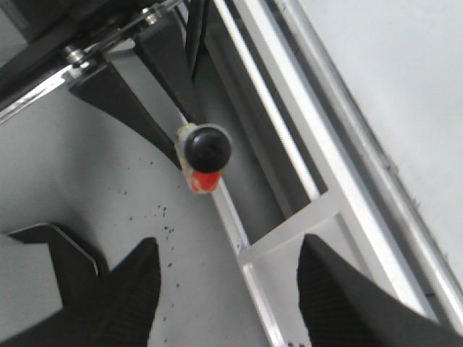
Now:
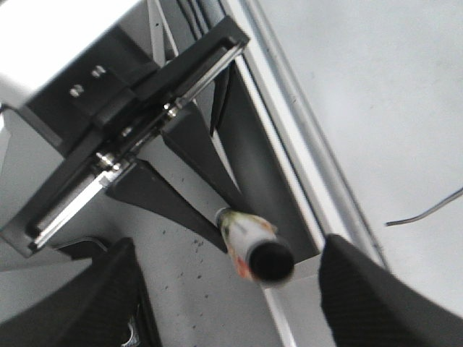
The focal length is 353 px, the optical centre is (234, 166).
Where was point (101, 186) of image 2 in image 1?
moved
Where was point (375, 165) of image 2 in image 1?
[393, 54]
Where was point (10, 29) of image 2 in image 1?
out of view
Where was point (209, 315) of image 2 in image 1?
[181, 305]
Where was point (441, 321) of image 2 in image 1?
on the gripper
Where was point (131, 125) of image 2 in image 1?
moved
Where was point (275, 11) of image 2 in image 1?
out of view
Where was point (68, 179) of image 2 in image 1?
moved
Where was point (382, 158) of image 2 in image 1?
[404, 40]
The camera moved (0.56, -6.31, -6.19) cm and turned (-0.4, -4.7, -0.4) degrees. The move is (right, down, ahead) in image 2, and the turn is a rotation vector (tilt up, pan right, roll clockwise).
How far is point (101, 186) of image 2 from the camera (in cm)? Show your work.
Match in image 1: it moved, so can't triangulate
Depth ≈ 17.7 cm
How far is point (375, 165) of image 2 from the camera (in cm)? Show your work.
Match in image 1: (393, 54)
Lens distortion: small
Corrected for the turn = (393, 54) rotated by (0.4, 4.7, 0.4) degrees = (431, 48)
Shift in y = 48 - 165 = -117 px
Pixels from centre = 48 - 166 = -118 px
Depth = (focal length × move down - pixels from centre × move ahead) / shift = (353 × (-6.31) - (-118) × (-6.19)) / (-117) = (-2227.43 - 730.42) / (-117) = -2957.85 / (-117) = 25.3 cm
